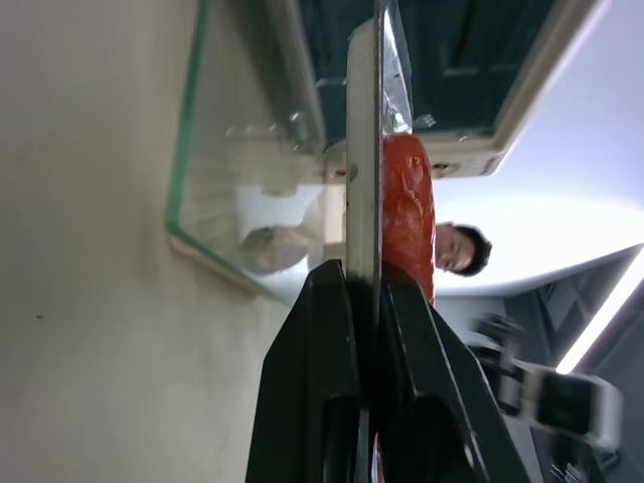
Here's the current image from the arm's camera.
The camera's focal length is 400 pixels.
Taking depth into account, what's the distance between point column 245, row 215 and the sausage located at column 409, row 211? 128 mm.
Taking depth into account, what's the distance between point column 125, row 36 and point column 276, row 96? 134 mm.
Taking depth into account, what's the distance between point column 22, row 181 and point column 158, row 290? 59 mm.
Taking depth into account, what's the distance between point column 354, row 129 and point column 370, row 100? 6 mm.
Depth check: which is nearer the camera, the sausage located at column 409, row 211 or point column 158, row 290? The sausage located at column 409, row 211.
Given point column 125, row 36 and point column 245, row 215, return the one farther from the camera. Point column 245, row 215.
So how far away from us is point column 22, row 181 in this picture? 93 mm.
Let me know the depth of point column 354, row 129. 77 mm.
